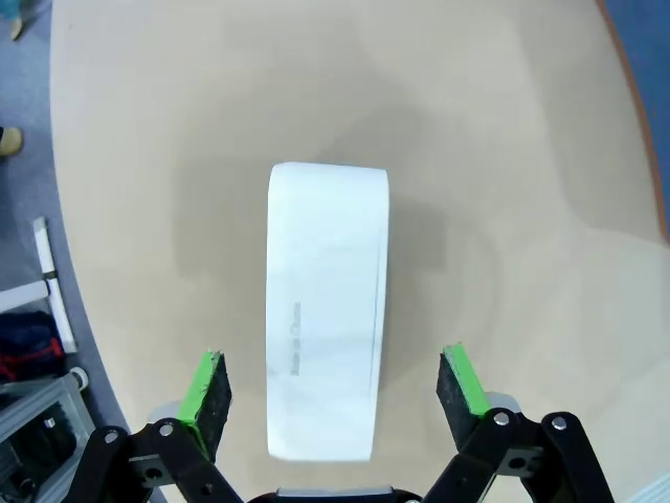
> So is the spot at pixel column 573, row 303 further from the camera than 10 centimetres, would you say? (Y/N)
Y.
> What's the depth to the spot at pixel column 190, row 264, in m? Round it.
0.22 metres.
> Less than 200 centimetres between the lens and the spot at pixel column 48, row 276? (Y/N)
Y.
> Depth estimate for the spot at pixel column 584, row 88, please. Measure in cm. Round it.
20 centimetres.
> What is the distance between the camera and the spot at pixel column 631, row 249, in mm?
213 millimetres.
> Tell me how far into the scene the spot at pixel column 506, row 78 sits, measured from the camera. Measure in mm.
203 millimetres.
